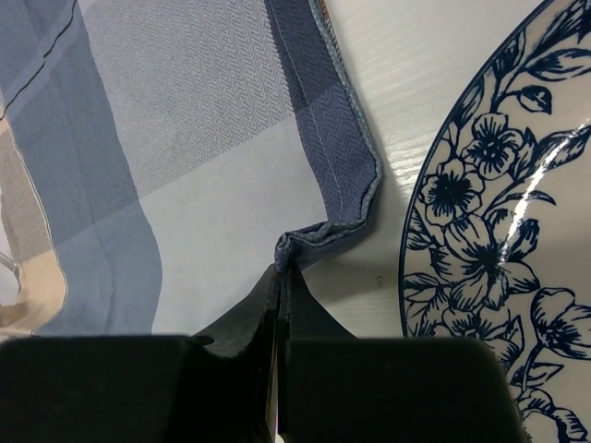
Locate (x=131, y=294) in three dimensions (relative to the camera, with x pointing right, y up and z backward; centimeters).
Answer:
(-13.7, -5.8, -30.1)

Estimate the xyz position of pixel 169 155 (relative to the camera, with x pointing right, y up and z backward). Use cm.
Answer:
(-8.5, 4.6, -24.3)

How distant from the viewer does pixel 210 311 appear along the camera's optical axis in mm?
239

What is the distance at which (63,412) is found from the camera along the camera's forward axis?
0.03 metres

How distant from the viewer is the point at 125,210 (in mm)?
290

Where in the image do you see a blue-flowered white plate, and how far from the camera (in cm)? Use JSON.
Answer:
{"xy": [499, 231], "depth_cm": 12.3}

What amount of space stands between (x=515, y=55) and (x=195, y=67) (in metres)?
0.17

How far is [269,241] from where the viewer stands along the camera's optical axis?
19.9 centimetres

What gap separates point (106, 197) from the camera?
30.6 centimetres

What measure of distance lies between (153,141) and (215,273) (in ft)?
0.34

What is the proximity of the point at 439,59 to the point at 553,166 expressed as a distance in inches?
2.17

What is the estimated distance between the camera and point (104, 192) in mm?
307

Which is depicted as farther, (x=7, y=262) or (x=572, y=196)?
(x=7, y=262)

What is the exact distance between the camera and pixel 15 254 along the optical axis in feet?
1.64

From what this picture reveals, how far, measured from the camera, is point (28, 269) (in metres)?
0.47

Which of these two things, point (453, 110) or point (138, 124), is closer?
point (453, 110)

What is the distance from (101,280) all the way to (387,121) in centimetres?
30.5

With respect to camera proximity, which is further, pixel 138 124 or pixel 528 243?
pixel 138 124
